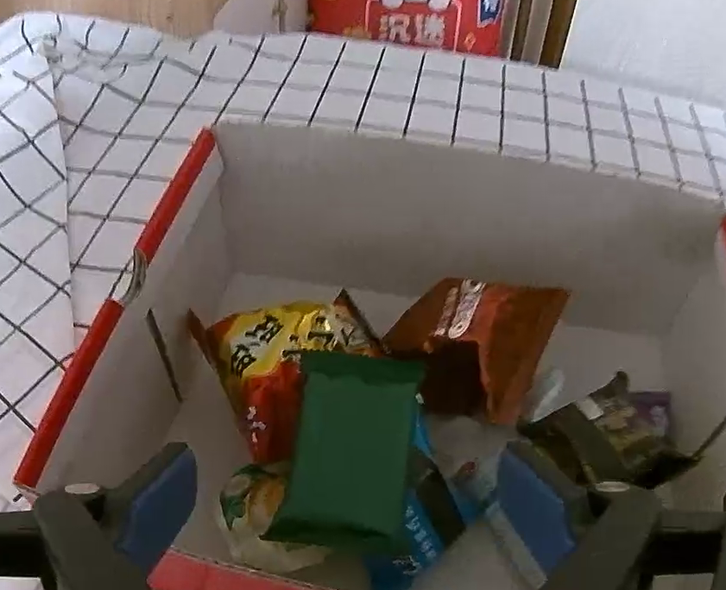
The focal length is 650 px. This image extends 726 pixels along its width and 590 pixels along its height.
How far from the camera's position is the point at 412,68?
0.559 m

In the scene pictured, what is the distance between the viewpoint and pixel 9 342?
0.345 m

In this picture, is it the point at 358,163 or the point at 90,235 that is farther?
the point at 90,235

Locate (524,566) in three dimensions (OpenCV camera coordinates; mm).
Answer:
(75, 124, 272)

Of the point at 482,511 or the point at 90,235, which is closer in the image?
the point at 482,511

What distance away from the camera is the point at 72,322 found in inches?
14.19

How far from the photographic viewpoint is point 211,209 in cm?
33.3

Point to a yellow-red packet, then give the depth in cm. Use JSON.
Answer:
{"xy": [261, 347], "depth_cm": 28.1}

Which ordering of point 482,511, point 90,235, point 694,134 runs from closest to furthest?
1. point 482,511
2. point 90,235
3. point 694,134

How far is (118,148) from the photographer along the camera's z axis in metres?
0.475

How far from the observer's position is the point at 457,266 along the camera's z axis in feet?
1.166

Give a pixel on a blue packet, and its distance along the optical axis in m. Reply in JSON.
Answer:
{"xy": [425, 527], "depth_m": 0.249}

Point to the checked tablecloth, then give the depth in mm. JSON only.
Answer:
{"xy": [656, 129], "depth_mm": 517}

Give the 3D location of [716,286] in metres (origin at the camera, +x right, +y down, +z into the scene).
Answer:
(0.179, -0.004, 0.293)

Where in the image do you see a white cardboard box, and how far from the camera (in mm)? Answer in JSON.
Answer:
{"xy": [441, 207], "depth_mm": 332}

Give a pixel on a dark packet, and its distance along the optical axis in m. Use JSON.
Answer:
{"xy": [604, 424], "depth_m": 0.240}

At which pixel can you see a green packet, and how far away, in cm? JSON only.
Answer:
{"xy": [350, 449], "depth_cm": 24.3}

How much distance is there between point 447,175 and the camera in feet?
1.047

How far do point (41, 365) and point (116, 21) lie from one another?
15.86 inches

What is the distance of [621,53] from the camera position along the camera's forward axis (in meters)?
1.132

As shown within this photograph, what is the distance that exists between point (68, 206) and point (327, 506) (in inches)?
12.61

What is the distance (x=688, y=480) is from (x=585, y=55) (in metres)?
1.070
